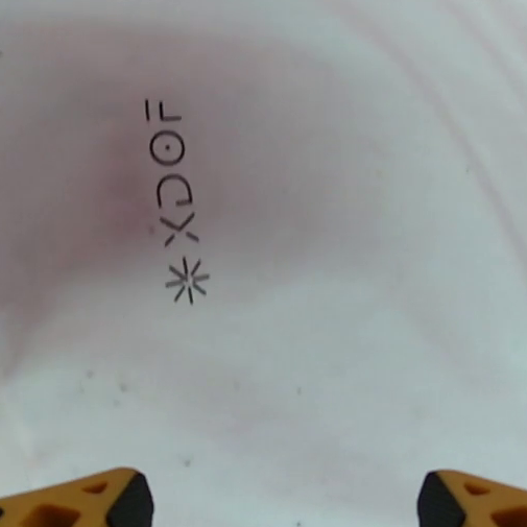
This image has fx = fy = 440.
wrist-cam vertical offset from the tool axis to the cloth at 286,235:
1.8 cm up
end effector to the cloth at 286,235 axial:
10.9 cm
